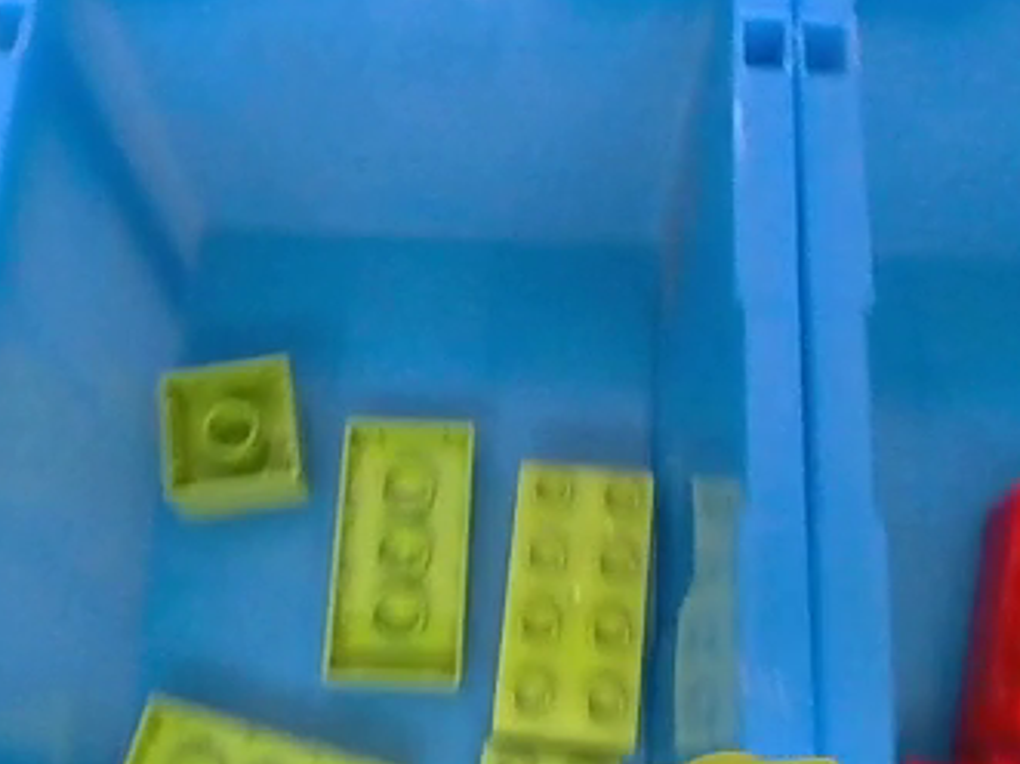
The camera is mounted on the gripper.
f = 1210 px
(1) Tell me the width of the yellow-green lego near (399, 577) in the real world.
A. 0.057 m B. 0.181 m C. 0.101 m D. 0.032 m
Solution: D
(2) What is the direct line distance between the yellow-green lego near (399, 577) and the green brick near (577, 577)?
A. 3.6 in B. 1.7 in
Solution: B
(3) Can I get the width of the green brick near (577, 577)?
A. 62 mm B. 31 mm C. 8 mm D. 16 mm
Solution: B
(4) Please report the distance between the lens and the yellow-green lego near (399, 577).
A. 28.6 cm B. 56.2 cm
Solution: A
